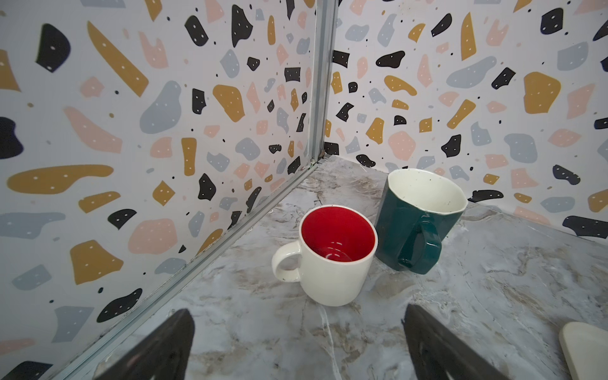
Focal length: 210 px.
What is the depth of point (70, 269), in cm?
21.6
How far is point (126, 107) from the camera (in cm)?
21.4
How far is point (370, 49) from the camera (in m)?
0.407
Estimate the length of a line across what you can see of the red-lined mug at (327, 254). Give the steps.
Actual span ≈ 10.6 cm
Edges: (305, 292), (354, 210)
Apparent span = √((354 − 305)² + (292 − 210)²) = 96 px
